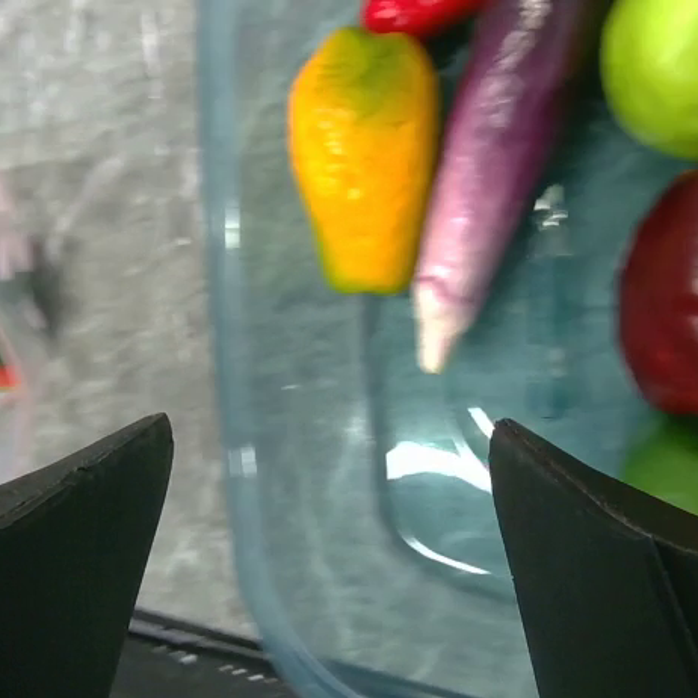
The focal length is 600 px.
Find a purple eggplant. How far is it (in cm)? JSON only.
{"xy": [532, 44], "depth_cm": 20.0}
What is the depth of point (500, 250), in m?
0.241
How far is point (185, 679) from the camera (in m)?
0.414
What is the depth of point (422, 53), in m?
0.228
